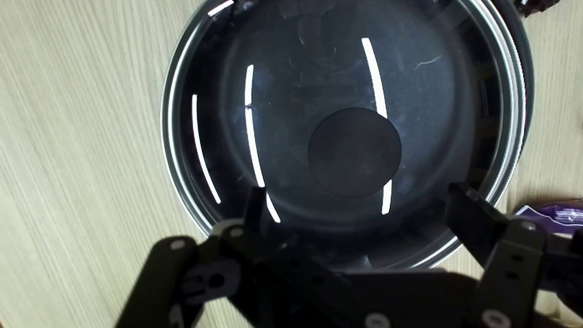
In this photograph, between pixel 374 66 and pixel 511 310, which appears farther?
pixel 374 66

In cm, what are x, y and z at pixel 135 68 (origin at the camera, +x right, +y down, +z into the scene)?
(-15.0, -8.7, 31.4)

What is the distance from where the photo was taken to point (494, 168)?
28.0 cm

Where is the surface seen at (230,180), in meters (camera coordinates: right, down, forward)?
(-0.063, 0.019, 0.324)

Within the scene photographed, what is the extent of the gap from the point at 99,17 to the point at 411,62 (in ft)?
0.932

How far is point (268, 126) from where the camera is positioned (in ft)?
1.066

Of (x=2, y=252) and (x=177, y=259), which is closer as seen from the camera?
(x=177, y=259)

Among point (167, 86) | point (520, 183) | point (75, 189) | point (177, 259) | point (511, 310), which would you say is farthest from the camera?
point (75, 189)

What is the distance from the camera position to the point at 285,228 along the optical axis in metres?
0.343

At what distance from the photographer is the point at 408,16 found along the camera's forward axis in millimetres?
288

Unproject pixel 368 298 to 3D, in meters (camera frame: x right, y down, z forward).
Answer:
(0.017, 0.031, 0.075)

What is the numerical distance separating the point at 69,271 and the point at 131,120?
0.213 metres

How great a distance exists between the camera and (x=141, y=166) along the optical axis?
13.65 inches

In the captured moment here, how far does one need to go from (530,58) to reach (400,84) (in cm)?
9.9

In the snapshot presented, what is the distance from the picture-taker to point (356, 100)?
0.314 metres

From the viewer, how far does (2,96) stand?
0.328 m

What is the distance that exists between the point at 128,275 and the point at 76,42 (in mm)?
261

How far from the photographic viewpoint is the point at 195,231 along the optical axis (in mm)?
371

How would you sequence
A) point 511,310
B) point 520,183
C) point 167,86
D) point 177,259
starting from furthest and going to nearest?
point 520,183 > point 167,86 > point 177,259 > point 511,310

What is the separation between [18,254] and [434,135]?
1.584ft

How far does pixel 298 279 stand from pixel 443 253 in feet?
0.802

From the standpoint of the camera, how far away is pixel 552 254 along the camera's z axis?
0.106 m

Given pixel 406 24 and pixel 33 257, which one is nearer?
pixel 406 24
